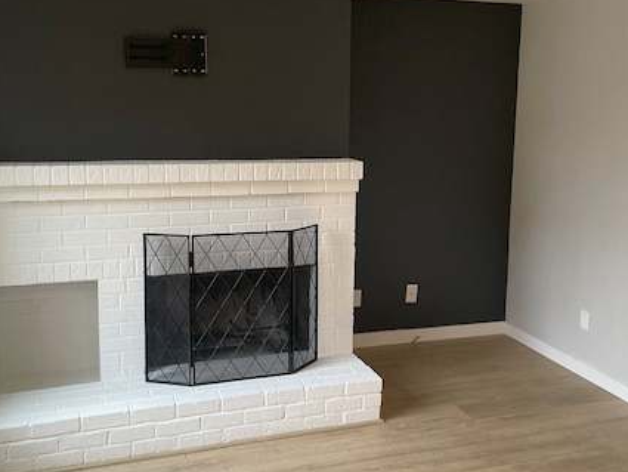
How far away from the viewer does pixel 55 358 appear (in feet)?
11.2

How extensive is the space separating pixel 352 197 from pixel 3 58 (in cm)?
174

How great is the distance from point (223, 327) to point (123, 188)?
81cm

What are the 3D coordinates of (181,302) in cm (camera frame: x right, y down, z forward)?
(-62, 31, 323)

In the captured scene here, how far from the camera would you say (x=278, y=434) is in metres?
3.21

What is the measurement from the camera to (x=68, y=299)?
133 inches

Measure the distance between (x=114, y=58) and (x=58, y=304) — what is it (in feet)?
3.98

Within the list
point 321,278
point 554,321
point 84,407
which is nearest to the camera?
point 84,407

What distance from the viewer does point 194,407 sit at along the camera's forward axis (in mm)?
3060

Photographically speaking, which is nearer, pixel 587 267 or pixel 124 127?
pixel 124 127

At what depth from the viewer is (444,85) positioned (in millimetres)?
4205

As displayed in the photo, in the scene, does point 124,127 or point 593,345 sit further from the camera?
point 593,345

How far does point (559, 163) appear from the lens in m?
4.05

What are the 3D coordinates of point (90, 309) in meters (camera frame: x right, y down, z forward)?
(-1.10, 0.36, 3.44)

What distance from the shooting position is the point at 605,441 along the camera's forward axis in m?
3.20

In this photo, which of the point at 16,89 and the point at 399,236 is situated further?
the point at 399,236

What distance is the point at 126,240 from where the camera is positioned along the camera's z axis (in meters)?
3.20

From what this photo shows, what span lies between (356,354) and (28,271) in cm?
201

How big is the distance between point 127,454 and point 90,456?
151 millimetres

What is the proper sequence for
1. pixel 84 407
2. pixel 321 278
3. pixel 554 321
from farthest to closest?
pixel 554 321 > pixel 321 278 > pixel 84 407

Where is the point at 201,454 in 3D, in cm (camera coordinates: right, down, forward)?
(-49, 96, 307)

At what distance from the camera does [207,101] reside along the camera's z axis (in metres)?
3.32

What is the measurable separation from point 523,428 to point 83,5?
2.85 m
